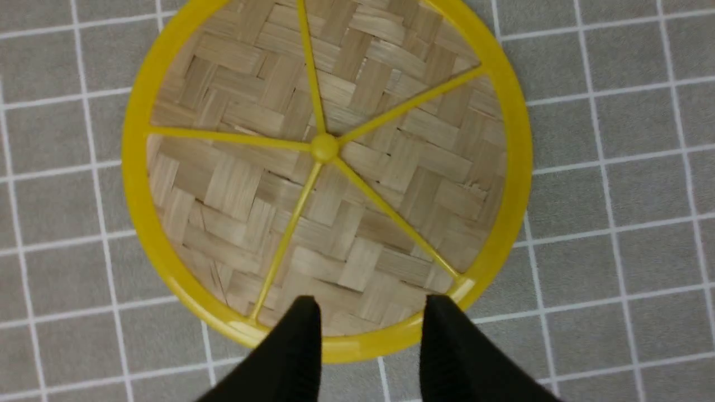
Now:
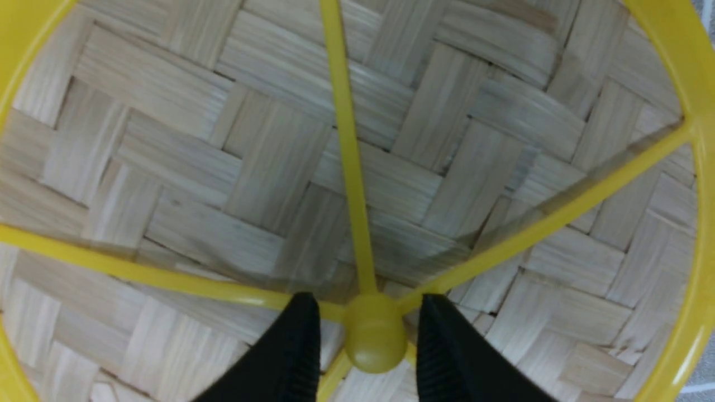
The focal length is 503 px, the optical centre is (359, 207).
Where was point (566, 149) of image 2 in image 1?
[415, 73]
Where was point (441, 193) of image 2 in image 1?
[356, 92]
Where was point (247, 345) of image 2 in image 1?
[267, 171]
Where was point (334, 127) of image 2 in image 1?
[305, 64]
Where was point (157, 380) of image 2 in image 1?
[223, 200]
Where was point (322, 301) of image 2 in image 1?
[301, 142]
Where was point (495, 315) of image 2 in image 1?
[389, 155]
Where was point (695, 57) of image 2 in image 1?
[482, 34]
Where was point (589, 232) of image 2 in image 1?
[435, 115]
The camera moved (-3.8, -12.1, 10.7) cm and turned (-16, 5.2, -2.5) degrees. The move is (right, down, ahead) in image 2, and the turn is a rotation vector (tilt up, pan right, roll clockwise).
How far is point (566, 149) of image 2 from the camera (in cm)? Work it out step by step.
Match in image 1: (415, 73)
Lens distortion: small
With the camera's turn undone = (415, 73) rotated by (16, -5.2, 2.5) degrees = (383, -91)
Disparity in y = -91 - 149 = -240 px
Pixels from centre = -91 - 207 = -298 px
Depth = (focal length * move down - pixels from centre * move ahead) / disparity = (503 * (-12.1) - (-298) * 10.7) / (-240) = (-6086.3 - (-3188.6)) / (-240) = -2897.7 / (-240) = 12.1 cm
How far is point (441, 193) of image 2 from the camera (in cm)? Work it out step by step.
Match in image 1: (356, 92)
Lens distortion: small
With the camera's turn undone = (356, 92) rotated by (16, -5.2, 2.5) degrees = (316, -73)
Disparity in y = -73 - 193 = -266 px
Pixels from centre = -73 - 207 = -280 px
Depth = (focal length * move down - pixels from centre * move ahead) / disparity = (503 * (-12.1) - (-280) * 10.7) / (-266) = (-6086.3 - (-2996)) / (-266) = -3090.3 / (-266) = 11.6 cm
